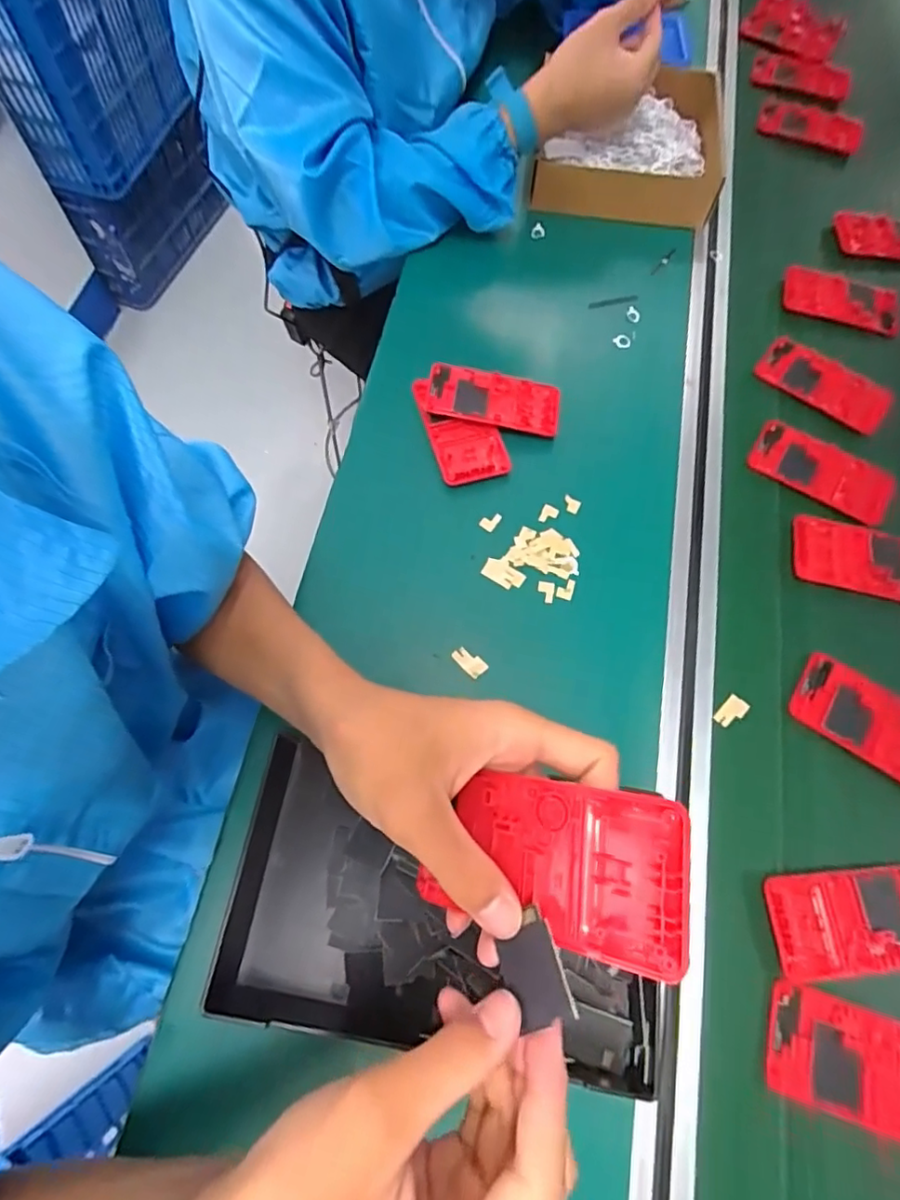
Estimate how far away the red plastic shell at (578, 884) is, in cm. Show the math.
Edges: (460, 821), (690, 821)
Actual span ~ 9.6 cm
Apparent span = 690 - 460 = 230 px
Focal length ~ 570 px
Depth = focal length * actual span / apparent span = 570 * 9.6 / 230 = 23.8 cm
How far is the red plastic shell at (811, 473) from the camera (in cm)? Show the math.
Edges: (756, 439), (890, 505)
Actual span ~ 13.6 cm
Apparent span = sqrt((890 - 756)**2 + (505 - 439)**2) = 149 px
Depth = focal length * actual span / apparent span = 570 * 13.6 / 149 = 52.0 cm
